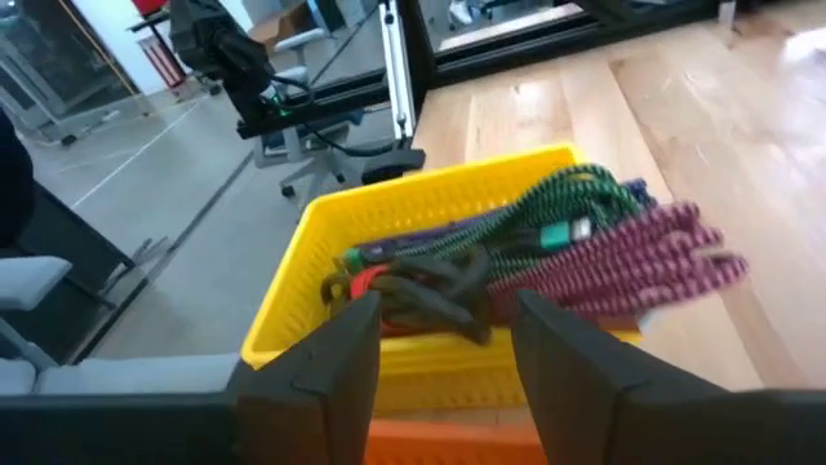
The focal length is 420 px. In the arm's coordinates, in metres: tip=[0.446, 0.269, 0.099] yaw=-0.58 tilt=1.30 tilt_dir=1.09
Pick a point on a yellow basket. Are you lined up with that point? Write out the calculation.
Yellow basket: at (443, 373)
Spot straight below the gripper: below the picture
Gap right in the picture: about -0.017 m
Gap up in the picture: about 0.020 m
Picture right, in the arm's axes = (cos(yaw), sin(yaw)) = (cos(-0.58), sin(-0.58)) = (0.836, -0.548)
Picture up, in the arm's axes = (-sin(yaw), cos(yaw)) = (0.548, 0.836)
Move = gap right * picture right + gap up * picture up = -0.017 * (0.836, -0.548) + 0.020 * (0.548, 0.836) = (-0.003, 0.026) m
Goal = tip + move = (0.446, 0.269) + (-0.003, 0.026) = (0.443, 0.295) m
Distance to move = sqrt((-0.003)^2 + 0.026^2) = 0.026 m
Lined up (within 0.02 m)? 0.026 >= 0.02, so no
